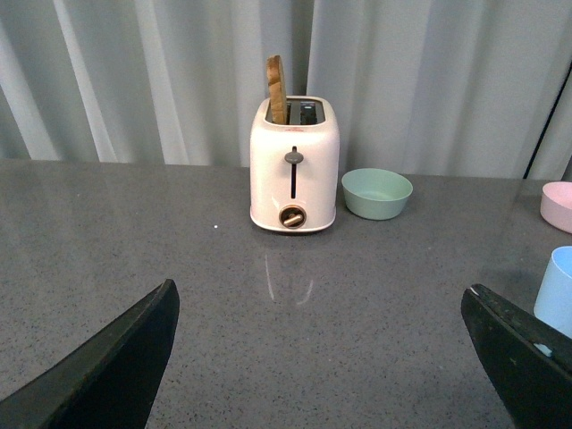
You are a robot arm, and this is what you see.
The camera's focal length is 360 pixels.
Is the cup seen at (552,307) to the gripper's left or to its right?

Right

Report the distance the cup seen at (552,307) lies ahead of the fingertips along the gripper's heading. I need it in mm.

Approx. 210 mm

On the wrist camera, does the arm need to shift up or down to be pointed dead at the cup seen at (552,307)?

Down

